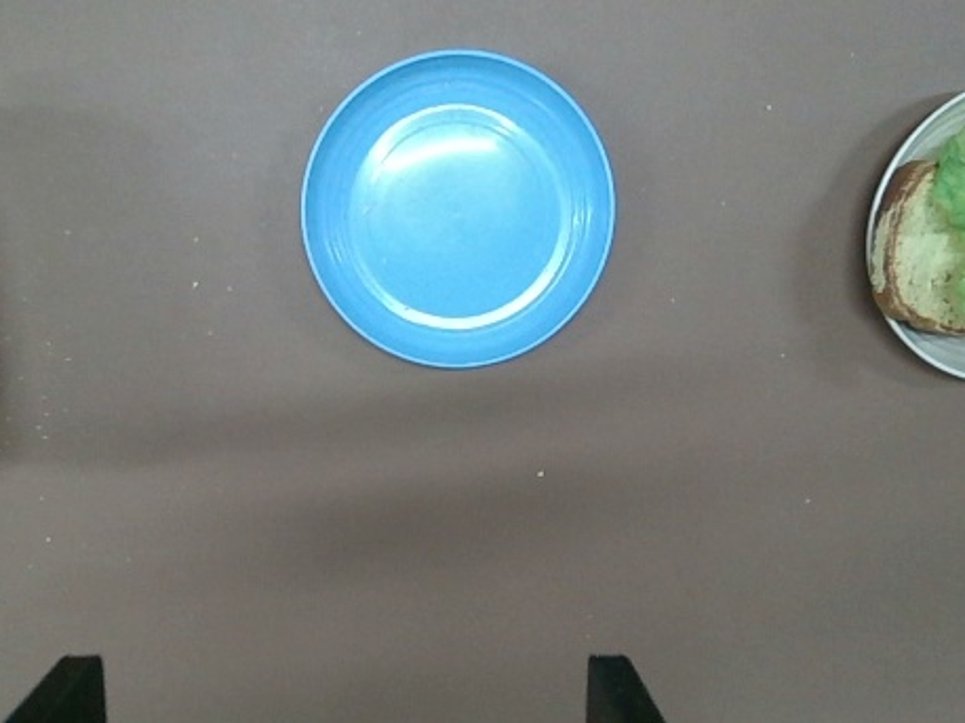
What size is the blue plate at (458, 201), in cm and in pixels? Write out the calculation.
Real size ≈ 19.8 cm
Opposite edges: (347, 319), (569, 97)
Apparent size = √((569 - 347)² + (319 - 97)²) = 314 px
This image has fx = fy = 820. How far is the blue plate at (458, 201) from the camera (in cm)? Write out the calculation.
Depth = focal length · real size / apparent size = 820 · 19.8 / 314 = 51.7 cm
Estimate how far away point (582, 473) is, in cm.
57.2
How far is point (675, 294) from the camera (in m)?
0.550
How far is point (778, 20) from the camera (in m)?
0.518
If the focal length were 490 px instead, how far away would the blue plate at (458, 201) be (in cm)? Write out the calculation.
Depth = focal length · real size / apparent size = 490 · 19.8 / 314 = 30.9 cm
